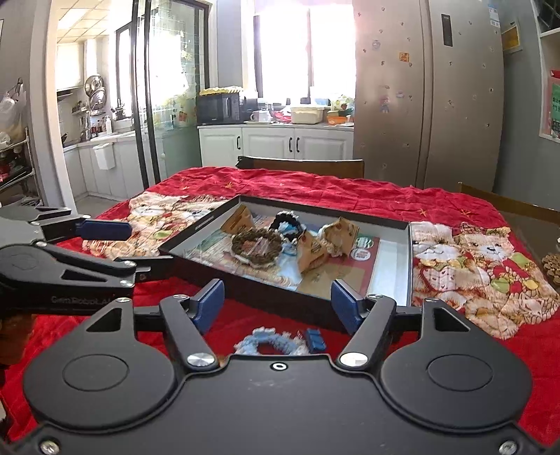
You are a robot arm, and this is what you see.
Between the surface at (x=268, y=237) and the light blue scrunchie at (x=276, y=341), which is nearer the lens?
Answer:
The light blue scrunchie at (x=276, y=341)
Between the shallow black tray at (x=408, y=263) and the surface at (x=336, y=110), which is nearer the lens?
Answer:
The shallow black tray at (x=408, y=263)
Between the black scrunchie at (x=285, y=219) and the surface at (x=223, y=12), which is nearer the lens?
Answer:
The black scrunchie at (x=285, y=219)
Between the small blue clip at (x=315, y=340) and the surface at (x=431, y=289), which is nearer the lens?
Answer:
The small blue clip at (x=315, y=340)
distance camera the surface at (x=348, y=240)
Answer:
0.347 m
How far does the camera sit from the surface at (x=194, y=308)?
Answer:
0.090 m
